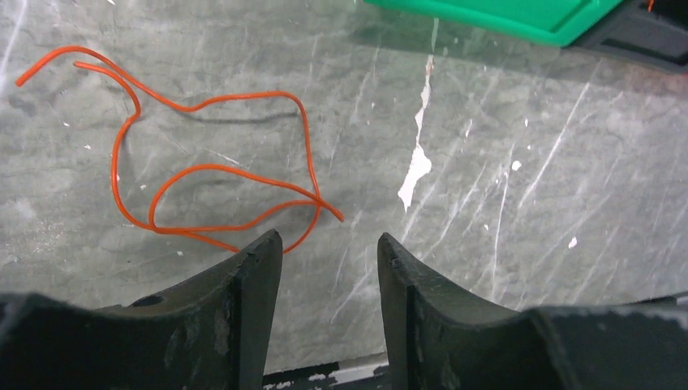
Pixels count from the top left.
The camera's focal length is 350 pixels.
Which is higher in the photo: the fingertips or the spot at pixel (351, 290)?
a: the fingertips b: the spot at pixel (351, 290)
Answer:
a
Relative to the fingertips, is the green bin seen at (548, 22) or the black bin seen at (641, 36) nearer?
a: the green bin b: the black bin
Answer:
a
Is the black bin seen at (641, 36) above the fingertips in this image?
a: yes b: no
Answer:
a
